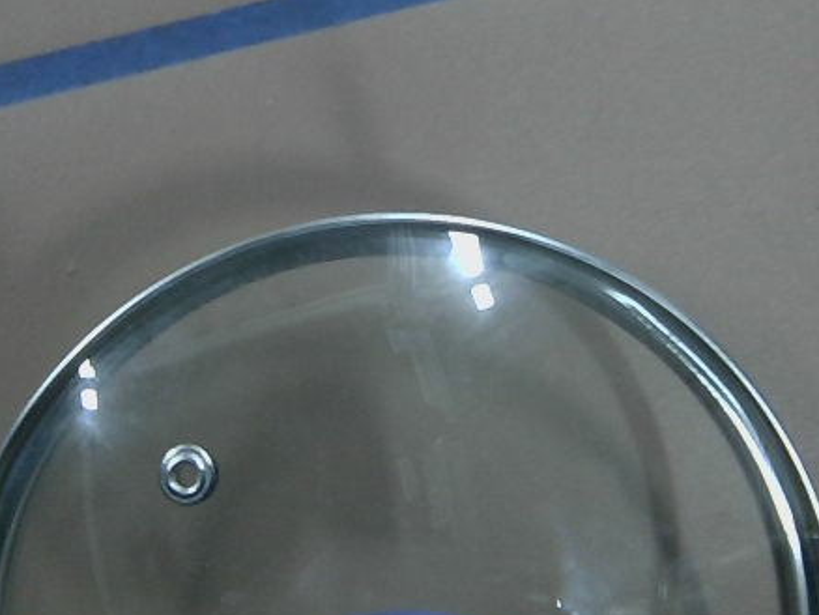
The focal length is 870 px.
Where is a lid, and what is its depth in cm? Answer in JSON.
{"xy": [401, 417], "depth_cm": 19.8}
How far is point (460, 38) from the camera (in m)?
0.204
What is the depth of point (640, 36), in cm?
20.4
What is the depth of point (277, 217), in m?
0.204
